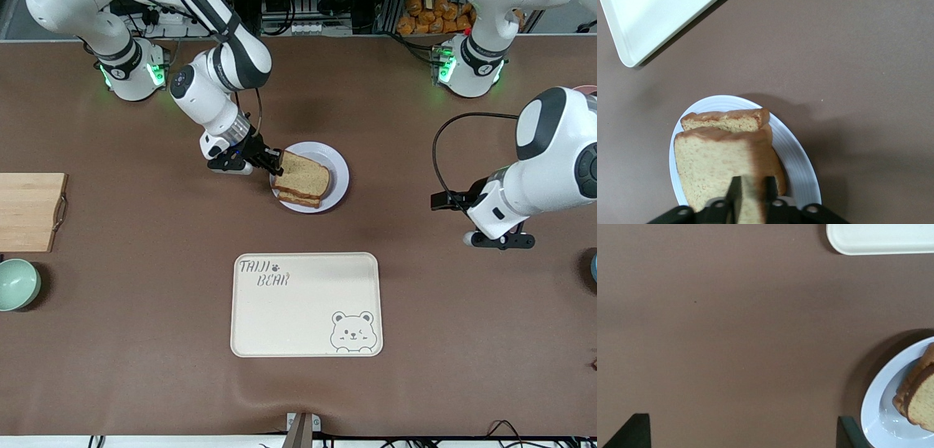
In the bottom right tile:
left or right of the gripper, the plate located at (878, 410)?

Right.

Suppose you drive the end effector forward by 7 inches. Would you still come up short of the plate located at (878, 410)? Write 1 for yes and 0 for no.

1

